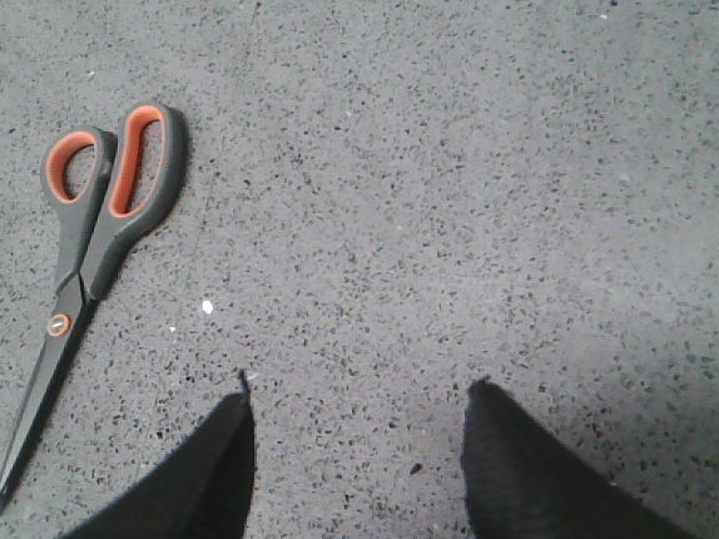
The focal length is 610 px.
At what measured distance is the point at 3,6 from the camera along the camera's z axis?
1.339ft

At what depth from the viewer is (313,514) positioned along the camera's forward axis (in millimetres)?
224

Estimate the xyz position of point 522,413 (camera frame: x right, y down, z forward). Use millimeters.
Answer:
(26, 23, 98)

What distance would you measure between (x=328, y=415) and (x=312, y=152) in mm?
124

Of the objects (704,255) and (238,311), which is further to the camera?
(238,311)

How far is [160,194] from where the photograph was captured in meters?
0.292

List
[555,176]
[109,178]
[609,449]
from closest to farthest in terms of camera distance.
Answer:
[609,449] < [555,176] < [109,178]

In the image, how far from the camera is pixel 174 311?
0.275 metres

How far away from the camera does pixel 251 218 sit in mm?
285

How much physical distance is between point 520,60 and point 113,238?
0.205 m

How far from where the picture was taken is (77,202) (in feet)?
0.993

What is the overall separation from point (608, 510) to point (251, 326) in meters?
0.204

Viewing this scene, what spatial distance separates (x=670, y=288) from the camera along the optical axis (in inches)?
8.72

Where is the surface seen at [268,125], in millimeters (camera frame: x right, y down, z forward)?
(-45, -71, 305)

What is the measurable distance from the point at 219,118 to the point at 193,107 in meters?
0.019

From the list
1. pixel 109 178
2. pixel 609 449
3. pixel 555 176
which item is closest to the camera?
pixel 609 449

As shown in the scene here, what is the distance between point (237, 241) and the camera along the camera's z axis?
0.282m

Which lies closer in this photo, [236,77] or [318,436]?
[318,436]

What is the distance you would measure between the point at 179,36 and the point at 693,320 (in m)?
0.296

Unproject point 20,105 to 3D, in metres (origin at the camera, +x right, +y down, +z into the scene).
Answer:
(-0.197, -0.095, 0.362)

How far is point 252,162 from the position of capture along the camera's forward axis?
298 mm

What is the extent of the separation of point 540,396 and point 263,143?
0.574 ft

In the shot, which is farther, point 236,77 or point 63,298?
point 236,77
